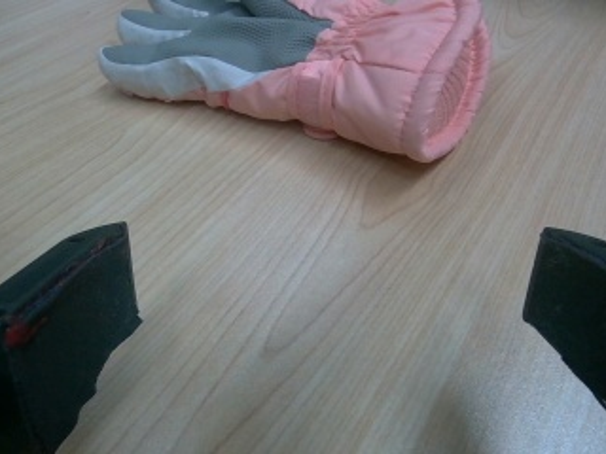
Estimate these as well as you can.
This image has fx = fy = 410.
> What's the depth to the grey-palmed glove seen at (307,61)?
172 mm
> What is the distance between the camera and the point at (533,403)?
109 mm
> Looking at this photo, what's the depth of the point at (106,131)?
202 mm
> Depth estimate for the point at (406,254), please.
143 mm
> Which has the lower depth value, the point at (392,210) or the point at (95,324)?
The point at (95,324)
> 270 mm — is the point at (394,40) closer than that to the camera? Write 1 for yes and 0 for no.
1
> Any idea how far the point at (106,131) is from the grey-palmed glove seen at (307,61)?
107 mm
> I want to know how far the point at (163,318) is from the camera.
130 mm
